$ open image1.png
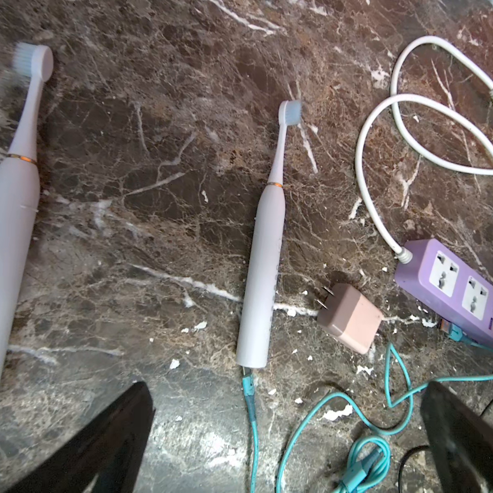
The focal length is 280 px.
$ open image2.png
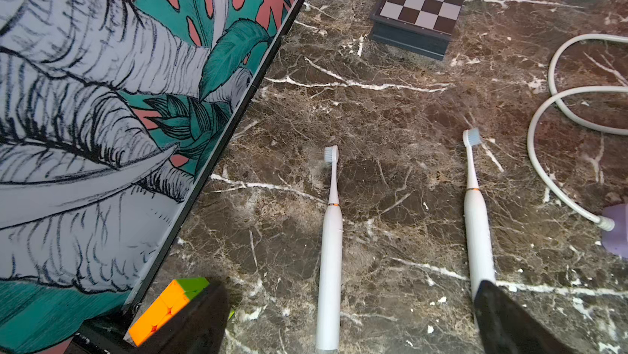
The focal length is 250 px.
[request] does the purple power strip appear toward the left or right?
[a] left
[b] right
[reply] b
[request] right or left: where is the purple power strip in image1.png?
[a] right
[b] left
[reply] a
